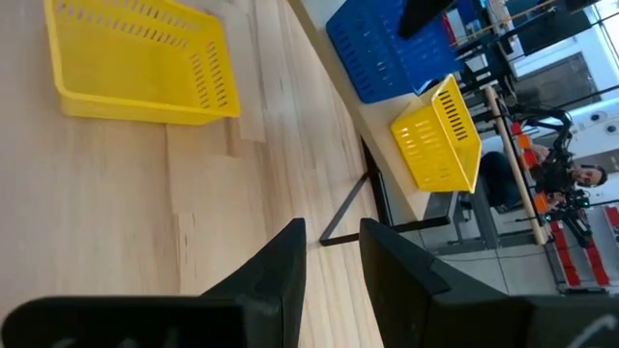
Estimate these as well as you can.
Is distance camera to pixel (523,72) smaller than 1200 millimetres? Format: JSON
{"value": false}

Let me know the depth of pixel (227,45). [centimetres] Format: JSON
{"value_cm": 41.5}

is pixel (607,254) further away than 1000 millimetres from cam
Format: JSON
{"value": true}

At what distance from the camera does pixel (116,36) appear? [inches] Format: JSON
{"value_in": 11.9}

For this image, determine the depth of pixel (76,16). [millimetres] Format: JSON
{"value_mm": 274}

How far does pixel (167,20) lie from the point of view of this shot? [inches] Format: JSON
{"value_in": 12.2}

